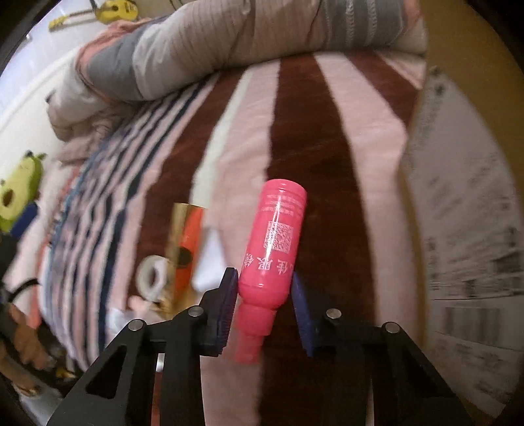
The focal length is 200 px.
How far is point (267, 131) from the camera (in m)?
0.197
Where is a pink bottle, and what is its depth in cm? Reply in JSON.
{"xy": [273, 249], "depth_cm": 11.2}
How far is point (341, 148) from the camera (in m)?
0.154
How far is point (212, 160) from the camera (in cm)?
20.7
